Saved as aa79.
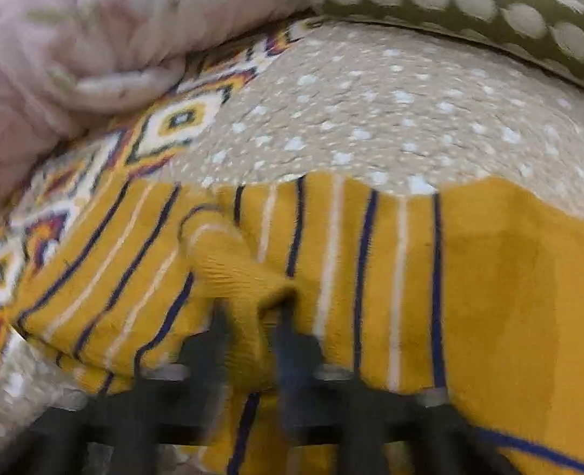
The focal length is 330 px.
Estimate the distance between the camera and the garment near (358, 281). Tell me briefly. The depth of the garment near (358, 281) is 14.8 centimeters.
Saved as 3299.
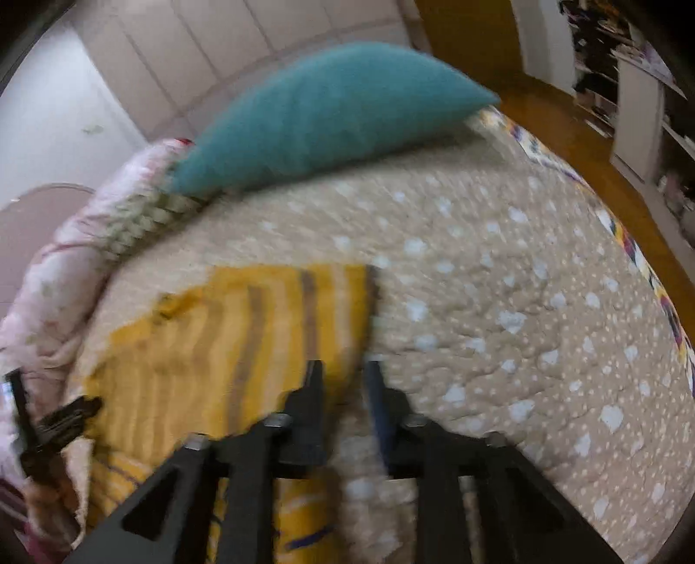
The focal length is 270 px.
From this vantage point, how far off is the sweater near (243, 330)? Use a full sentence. Looking through the camera, the sweater near (243, 330) is about 17.8 centimeters away.
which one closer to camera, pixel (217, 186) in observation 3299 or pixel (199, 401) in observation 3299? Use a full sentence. Comparing pixel (217, 186) in observation 3299 and pixel (199, 401) in observation 3299, the smaller distance from the camera belongs to pixel (199, 401) in observation 3299.
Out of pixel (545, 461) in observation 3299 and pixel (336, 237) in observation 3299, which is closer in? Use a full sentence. Of the two, pixel (545, 461) in observation 3299 and pixel (336, 237) in observation 3299, the one nearest the camera is pixel (545, 461) in observation 3299.
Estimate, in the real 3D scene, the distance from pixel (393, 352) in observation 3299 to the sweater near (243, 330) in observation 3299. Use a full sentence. The 3D distance between pixel (393, 352) in observation 3299 and the sweater near (243, 330) in observation 3299 comes to 10.3 centimeters.
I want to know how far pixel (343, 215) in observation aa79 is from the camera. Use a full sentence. Judging by eye, pixel (343, 215) in observation aa79 is 16.4 centimeters from the camera.
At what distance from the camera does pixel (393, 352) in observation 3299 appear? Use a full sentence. Judging by eye, pixel (393, 352) in observation 3299 is 16.4 centimeters from the camera.
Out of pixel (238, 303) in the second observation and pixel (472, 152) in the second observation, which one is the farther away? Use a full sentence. Checking pixel (238, 303) in the second observation against pixel (472, 152) in the second observation, the farther from the camera turns out to be pixel (472, 152) in the second observation.
